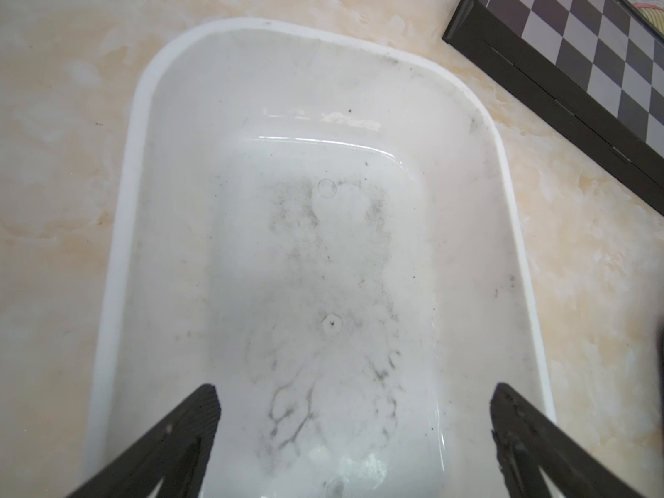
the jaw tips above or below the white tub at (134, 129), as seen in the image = below
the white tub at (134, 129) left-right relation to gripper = left
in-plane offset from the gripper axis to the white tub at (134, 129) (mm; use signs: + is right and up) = (-74, 78)
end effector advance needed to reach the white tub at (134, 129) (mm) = 37
